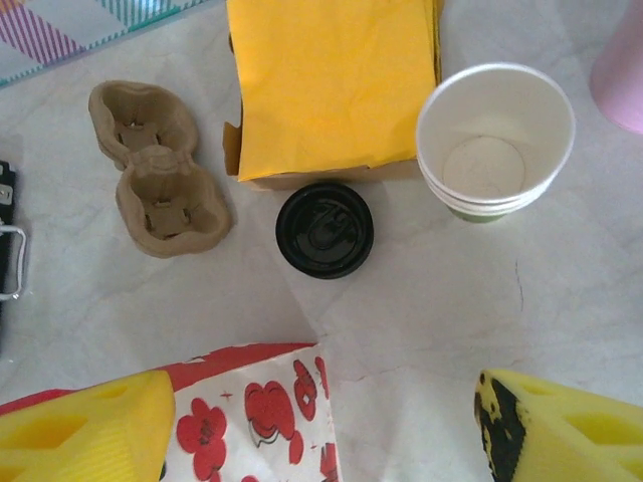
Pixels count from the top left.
With y pointing up, when moving the mouse from the loose black lid to the pink cup, is the vertical offset positive or negative?
Positive.

Suppose a grasp at the current spot misses the brown pulp cup carrier. Seen from the camera, which side of the brown pulp cup carrier did the empty grasp land on, left or right?
Right.

Trimming the picture from its right side, which would disappear sooner: the brown pulp cup carrier or the loose black lid?
The loose black lid.

If each half of the frame held a separate inventory, which half's inventory, right or left, would contain the pink cup?
Right.

If the loose black lid and the pink cup traded places in a tray, with the loose black lid moving to where the pink cup is, which way in the image would the loose black lid move, right or left?
Right.

